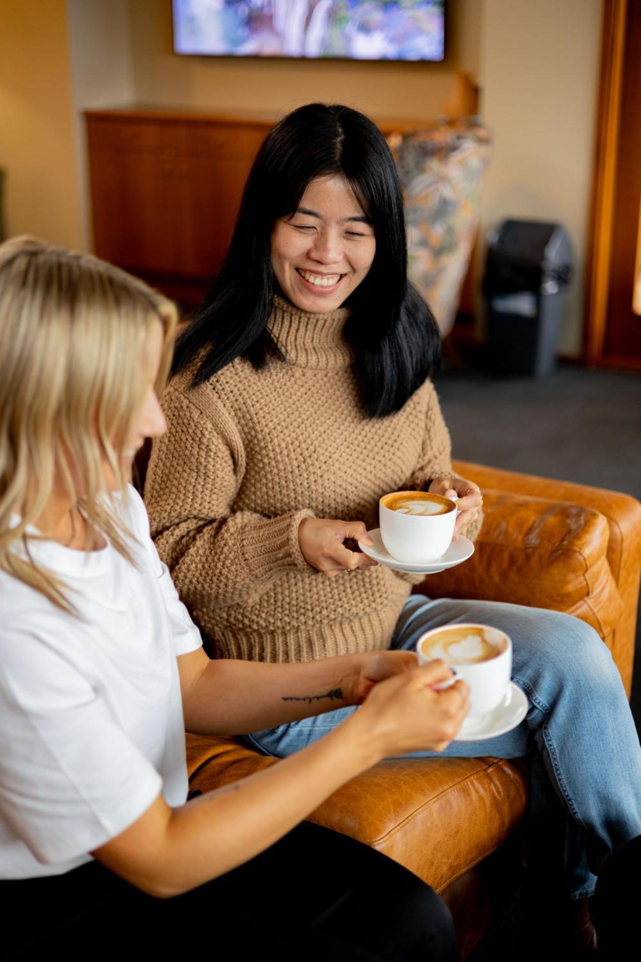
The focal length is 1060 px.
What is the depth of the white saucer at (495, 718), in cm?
109.1
